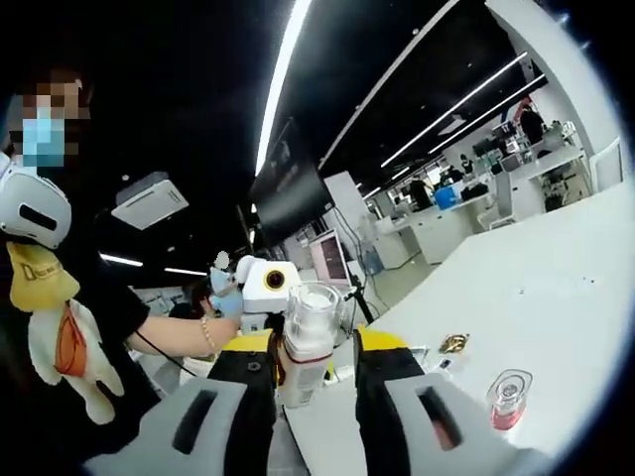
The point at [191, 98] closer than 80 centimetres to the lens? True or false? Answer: false
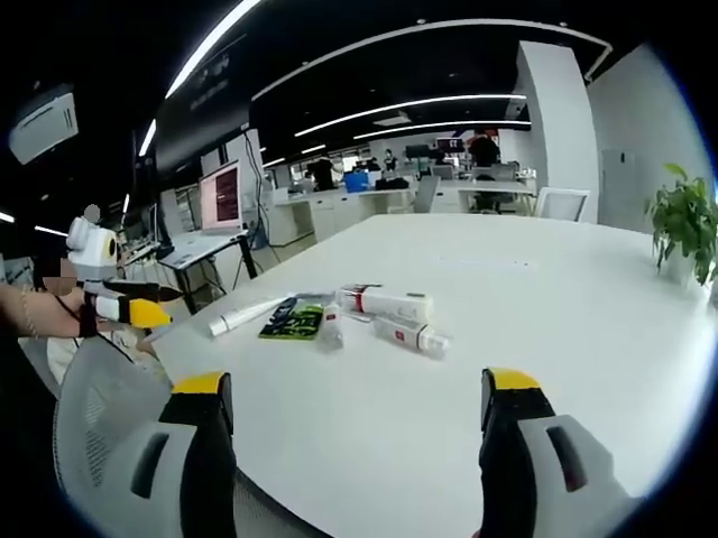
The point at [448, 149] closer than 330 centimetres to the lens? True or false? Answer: false
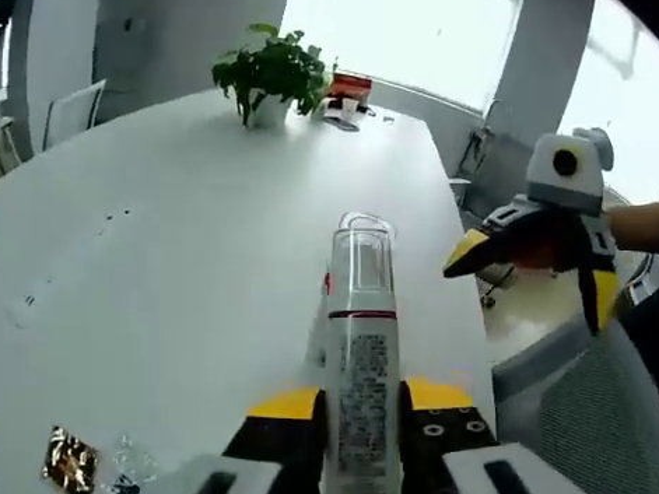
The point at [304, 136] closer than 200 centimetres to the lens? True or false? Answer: true
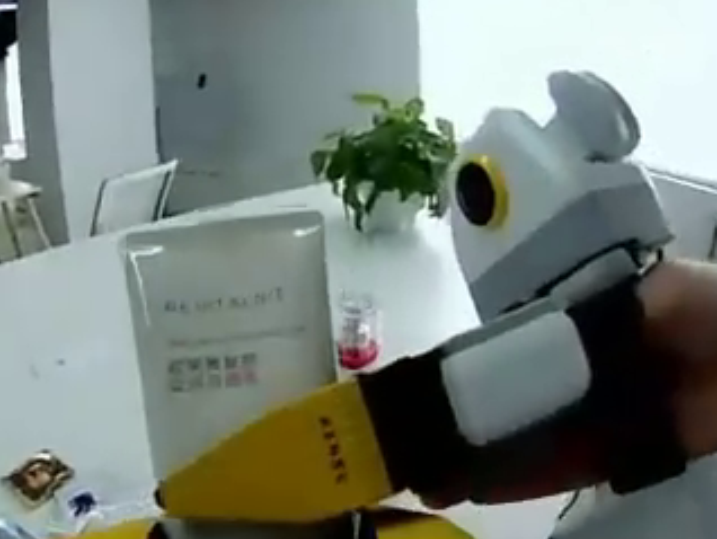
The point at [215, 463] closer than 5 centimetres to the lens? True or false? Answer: false
